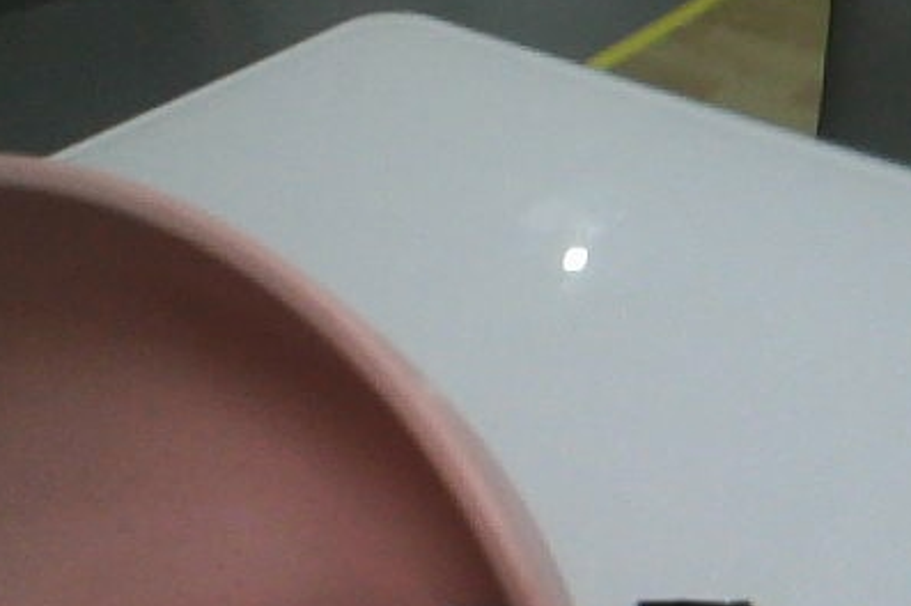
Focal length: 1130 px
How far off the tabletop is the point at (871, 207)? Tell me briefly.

Its height is 0.0 centimeters.

